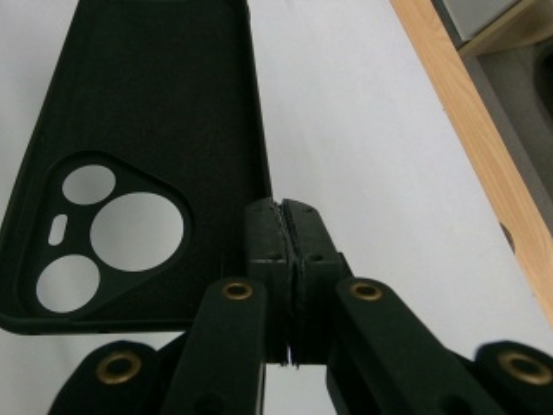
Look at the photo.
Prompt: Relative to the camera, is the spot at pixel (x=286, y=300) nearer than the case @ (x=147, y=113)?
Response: Yes

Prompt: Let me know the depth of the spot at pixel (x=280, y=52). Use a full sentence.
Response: The photo places the spot at pixel (x=280, y=52) at a depth of 13.4 in.

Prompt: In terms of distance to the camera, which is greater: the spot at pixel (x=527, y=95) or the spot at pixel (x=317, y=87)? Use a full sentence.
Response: From the camera's viewpoint, the farther of the spot at pixel (x=527, y=95) and the spot at pixel (x=317, y=87) is the spot at pixel (x=527, y=95).

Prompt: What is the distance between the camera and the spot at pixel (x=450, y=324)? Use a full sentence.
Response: The spot at pixel (x=450, y=324) lies at roughly 13.1 in from the camera.

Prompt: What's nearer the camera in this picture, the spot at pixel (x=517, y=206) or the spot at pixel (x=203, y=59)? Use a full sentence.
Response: Out of the spot at pixel (x=517, y=206) and the spot at pixel (x=203, y=59), closest to the camera is the spot at pixel (x=203, y=59).

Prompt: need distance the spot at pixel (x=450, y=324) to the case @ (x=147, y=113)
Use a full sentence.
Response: Taking depth into account, the spot at pixel (x=450, y=324) and the case @ (x=147, y=113) are 12.3 in apart.

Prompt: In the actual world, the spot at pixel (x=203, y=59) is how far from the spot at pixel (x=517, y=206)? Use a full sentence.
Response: distance from the spot at pixel (x=203, y=59) to the spot at pixel (x=517, y=206) is roughly 16.5 in

